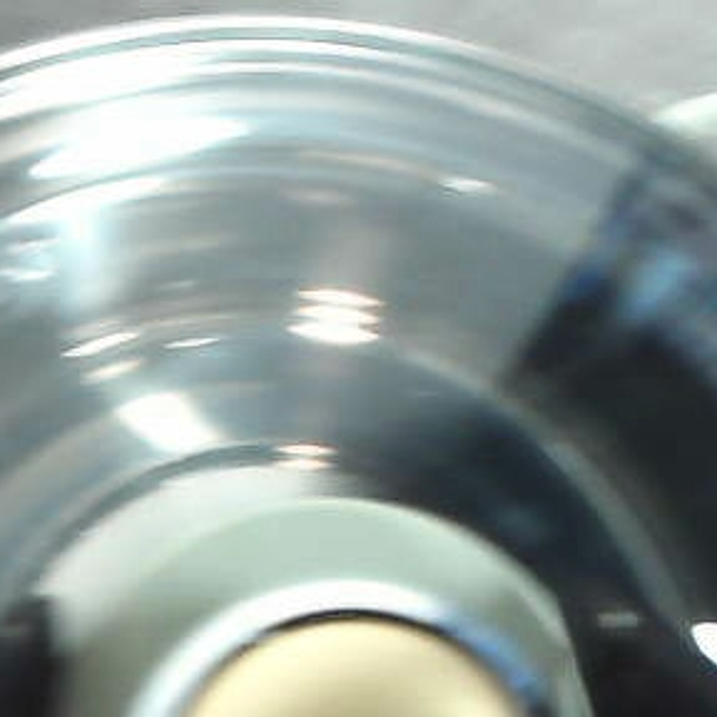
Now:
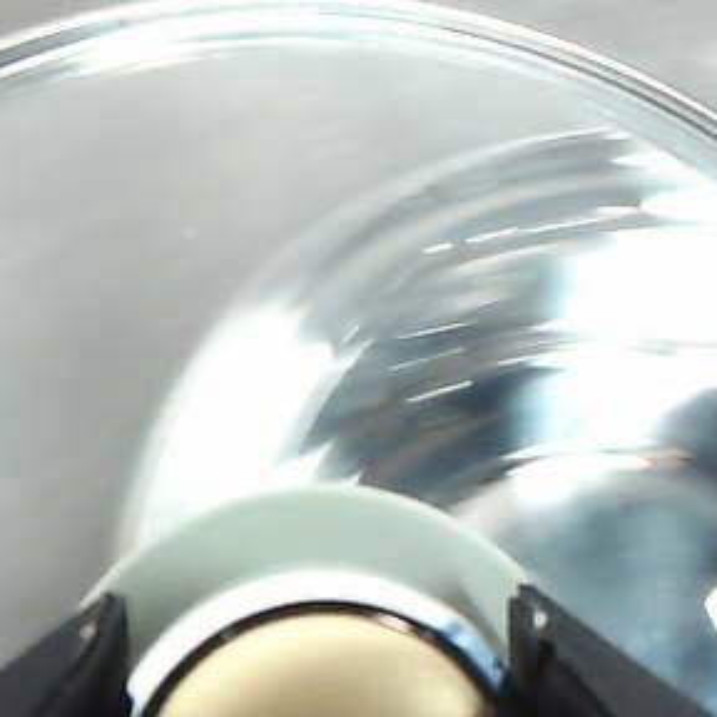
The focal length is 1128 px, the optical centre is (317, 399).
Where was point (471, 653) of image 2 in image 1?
moved
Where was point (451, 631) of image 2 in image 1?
moved
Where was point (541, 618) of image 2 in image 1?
on the gripper
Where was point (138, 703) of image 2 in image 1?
moved
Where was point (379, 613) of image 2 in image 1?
moved
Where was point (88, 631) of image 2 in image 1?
on the gripper
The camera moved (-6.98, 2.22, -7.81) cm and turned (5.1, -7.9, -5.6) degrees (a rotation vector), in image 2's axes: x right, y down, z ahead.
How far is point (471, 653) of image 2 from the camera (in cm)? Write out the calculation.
In image 1: it moved, so can't triangulate
Depth: about 11.0 cm
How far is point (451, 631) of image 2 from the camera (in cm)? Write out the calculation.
In image 1: it moved, so can't triangulate
Depth: about 11.1 cm
